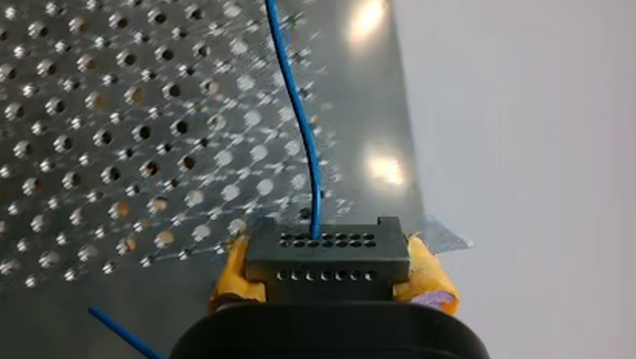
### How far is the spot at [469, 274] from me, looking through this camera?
The spot at [469, 274] sits about 310 mm away.

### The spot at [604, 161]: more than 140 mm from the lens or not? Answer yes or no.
Yes

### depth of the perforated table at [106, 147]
I'd say 252 mm.

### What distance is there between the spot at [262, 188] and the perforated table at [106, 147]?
My estimate is 86 mm.

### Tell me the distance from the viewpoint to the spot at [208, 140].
It's about 260 mm away.

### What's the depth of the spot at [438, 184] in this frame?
The camera is 298 mm from the spot at [438, 184].

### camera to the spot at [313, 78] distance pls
I'd say 268 mm.

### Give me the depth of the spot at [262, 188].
About 266 mm from the camera.

